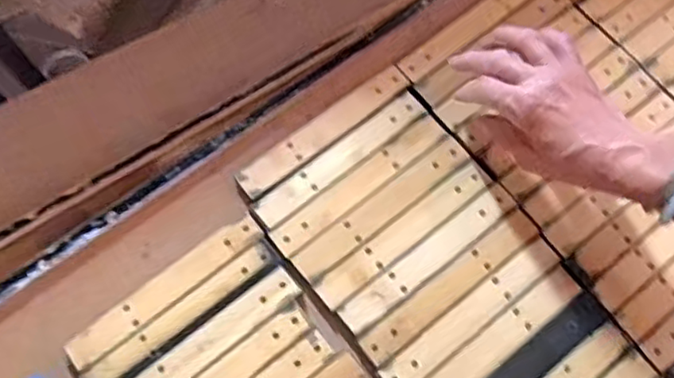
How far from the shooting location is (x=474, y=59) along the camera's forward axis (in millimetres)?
522

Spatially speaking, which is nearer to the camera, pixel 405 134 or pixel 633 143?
pixel 633 143

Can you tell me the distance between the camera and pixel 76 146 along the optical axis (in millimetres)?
695

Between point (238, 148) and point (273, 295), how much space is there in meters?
0.137

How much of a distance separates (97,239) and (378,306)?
24.6 cm

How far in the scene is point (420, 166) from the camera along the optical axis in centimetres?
56.9

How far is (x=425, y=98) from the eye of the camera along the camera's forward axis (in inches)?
23.52

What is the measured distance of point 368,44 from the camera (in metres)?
0.614

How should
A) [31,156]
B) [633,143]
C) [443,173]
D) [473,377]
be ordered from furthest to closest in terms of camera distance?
[31,156] > [443,173] > [473,377] > [633,143]

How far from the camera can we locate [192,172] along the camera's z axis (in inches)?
22.24

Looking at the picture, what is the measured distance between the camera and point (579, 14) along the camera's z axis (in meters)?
0.626

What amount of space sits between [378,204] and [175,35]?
32.3 cm

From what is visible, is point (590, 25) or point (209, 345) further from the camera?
point (590, 25)

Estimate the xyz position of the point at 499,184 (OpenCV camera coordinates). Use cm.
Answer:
(14.4, -0.4, 56.4)

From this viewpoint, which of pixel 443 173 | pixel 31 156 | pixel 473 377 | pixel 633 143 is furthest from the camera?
pixel 31 156

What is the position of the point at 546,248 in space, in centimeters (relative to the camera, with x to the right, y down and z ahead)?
(18.0, 5.2, 54.5)

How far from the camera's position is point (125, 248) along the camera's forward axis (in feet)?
1.776

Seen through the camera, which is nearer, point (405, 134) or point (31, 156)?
point (405, 134)

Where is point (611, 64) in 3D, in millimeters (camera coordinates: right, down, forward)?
(264, -120, 611)

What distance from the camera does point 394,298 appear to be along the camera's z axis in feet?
1.729

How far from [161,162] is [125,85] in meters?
0.159

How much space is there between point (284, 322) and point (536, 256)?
222 millimetres

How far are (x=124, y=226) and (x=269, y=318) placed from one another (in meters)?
0.150
